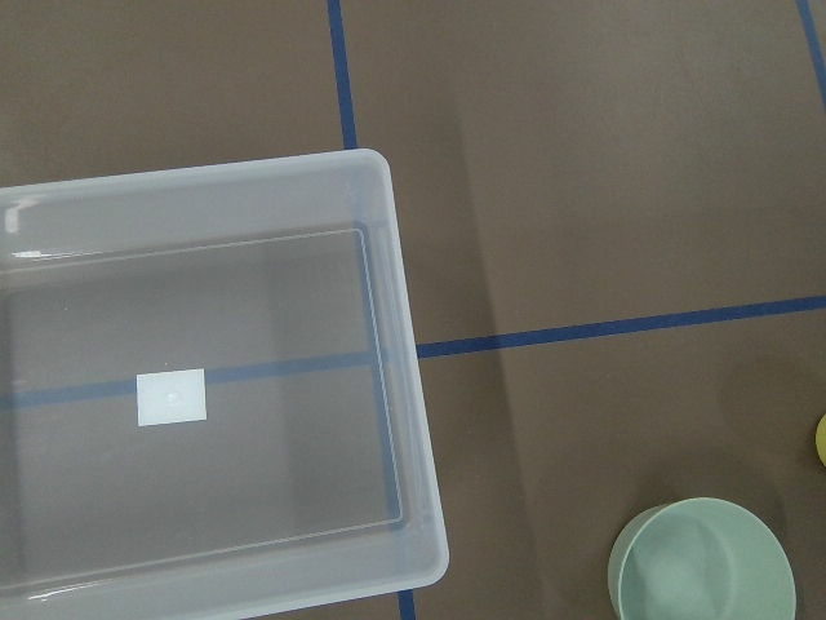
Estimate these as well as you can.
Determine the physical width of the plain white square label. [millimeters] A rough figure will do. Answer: 45 millimeters
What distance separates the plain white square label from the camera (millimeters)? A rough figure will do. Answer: Maybe 410 millimeters.
